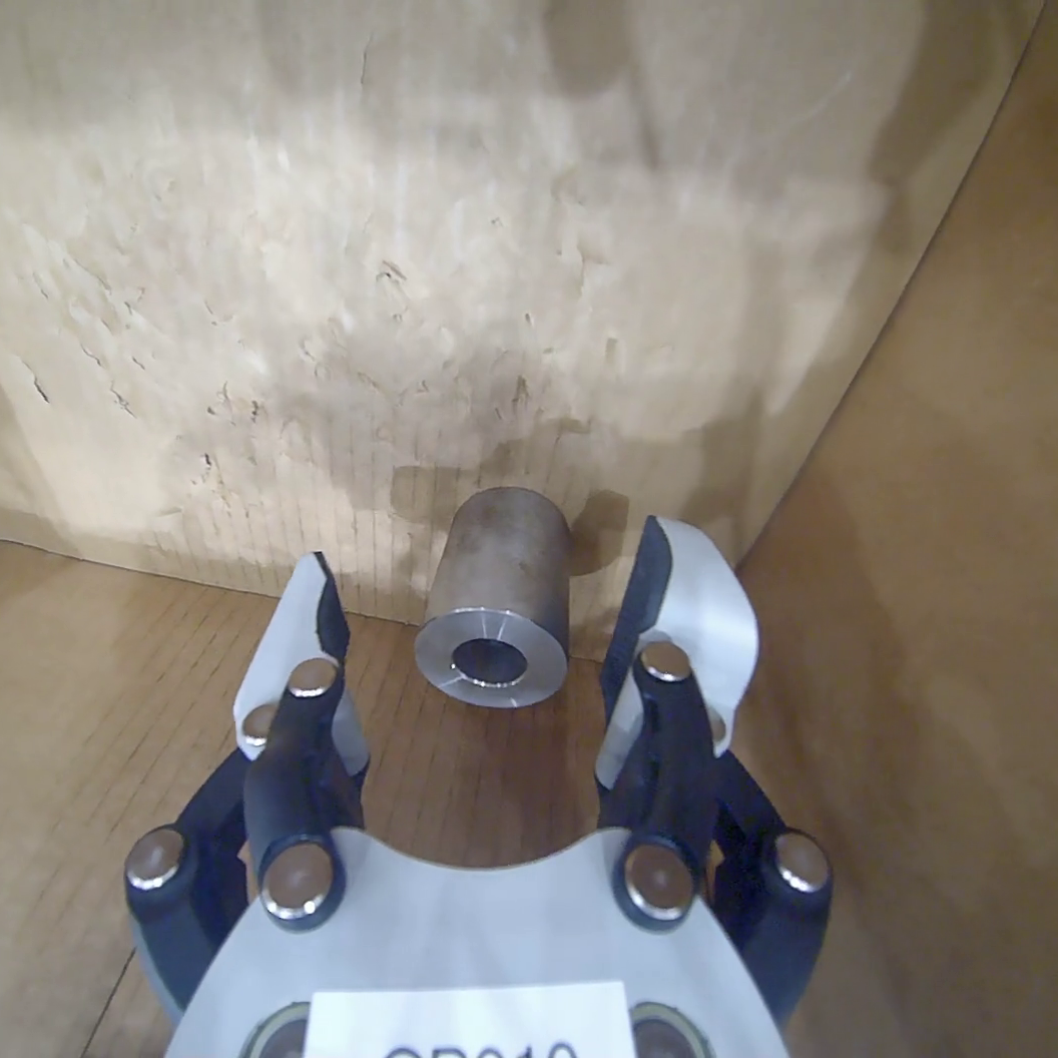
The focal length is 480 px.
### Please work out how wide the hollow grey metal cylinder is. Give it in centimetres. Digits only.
4

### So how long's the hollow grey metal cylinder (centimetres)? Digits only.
6

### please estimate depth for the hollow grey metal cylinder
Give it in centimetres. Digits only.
12

